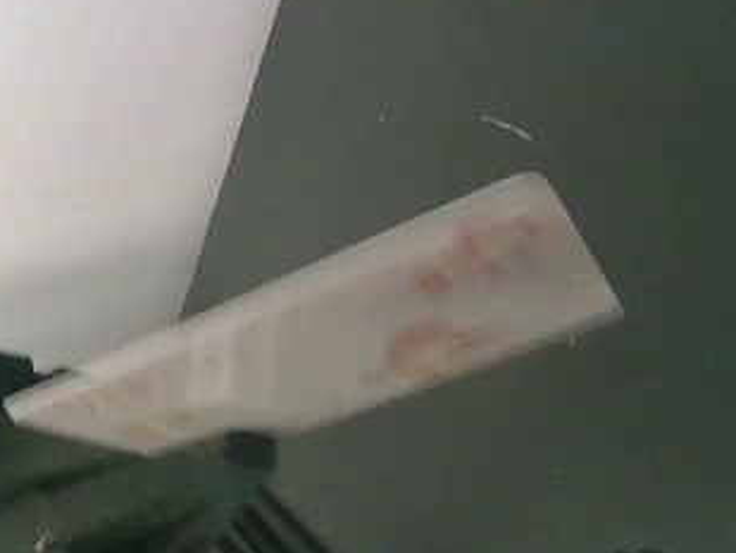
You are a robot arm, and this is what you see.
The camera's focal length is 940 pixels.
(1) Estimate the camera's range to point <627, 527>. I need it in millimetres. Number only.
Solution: 323
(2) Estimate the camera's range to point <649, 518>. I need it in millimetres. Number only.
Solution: 317
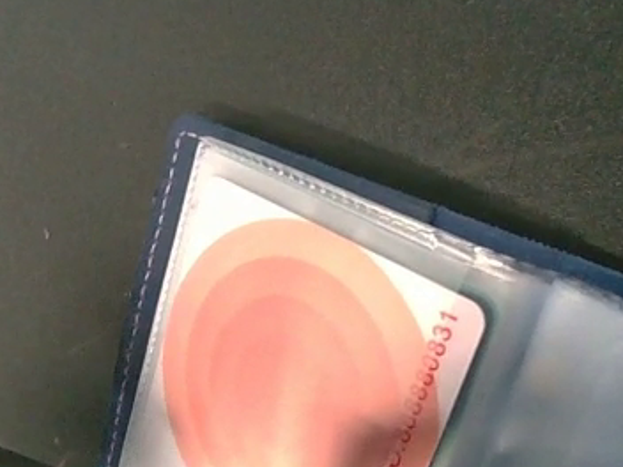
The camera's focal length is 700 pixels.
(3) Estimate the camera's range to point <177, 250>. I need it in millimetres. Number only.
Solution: 125
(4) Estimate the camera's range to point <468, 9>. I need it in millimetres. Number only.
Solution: 102
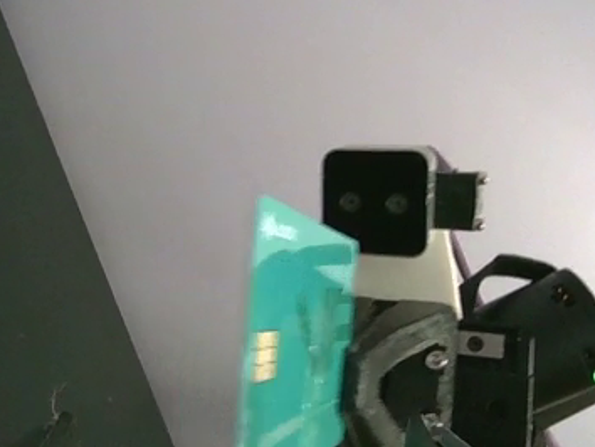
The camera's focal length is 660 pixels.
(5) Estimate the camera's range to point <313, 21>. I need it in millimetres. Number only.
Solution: 814
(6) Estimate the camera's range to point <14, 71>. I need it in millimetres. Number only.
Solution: 737
